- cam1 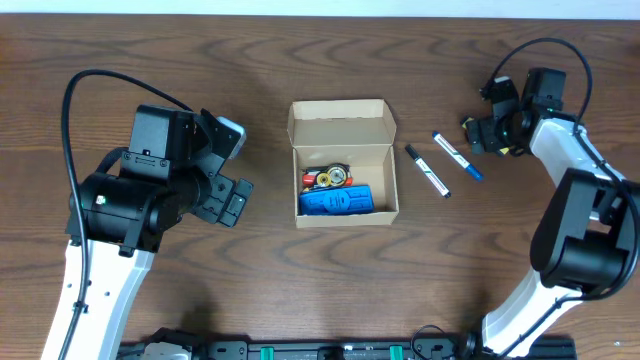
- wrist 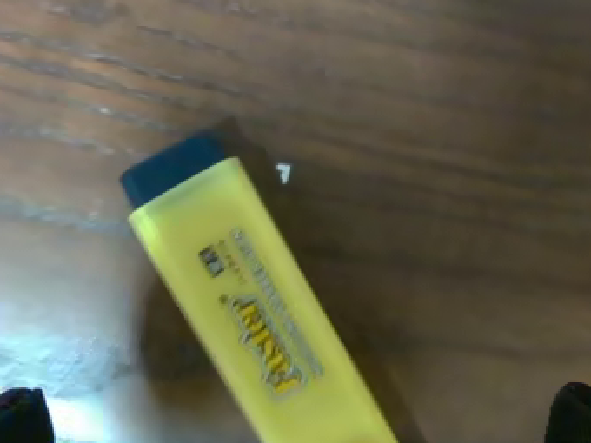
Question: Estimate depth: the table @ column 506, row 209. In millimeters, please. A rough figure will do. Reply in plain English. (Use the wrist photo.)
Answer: Looks like 135 millimetres.

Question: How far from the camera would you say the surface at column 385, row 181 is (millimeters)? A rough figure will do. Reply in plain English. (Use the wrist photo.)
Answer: Its depth is about 132 millimetres.

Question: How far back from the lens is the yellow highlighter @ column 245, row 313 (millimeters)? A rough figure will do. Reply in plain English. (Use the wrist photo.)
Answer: The yellow highlighter @ column 245, row 313 sits about 116 millimetres away.

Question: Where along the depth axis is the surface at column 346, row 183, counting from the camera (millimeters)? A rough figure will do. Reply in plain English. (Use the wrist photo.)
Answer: Roughly 131 millimetres.

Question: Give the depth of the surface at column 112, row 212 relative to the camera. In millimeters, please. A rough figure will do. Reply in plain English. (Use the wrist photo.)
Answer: It's 127 millimetres away.

